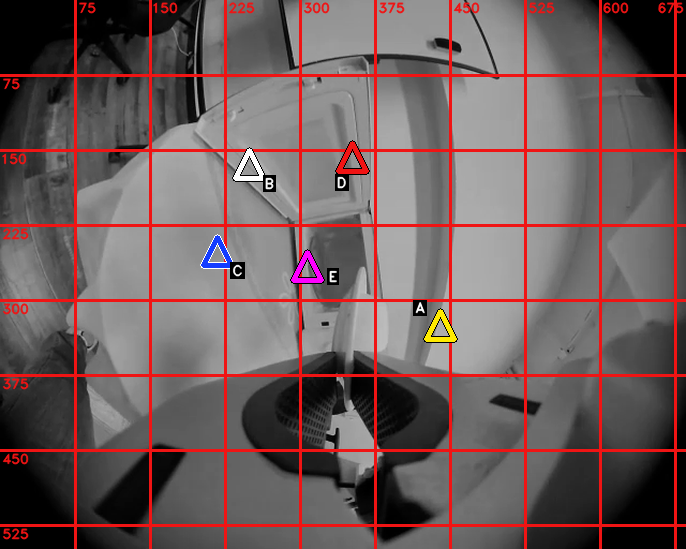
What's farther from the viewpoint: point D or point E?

point E

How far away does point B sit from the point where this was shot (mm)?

235 mm

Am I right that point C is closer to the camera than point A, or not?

yes

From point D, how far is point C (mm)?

279 mm

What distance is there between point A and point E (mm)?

1150 mm

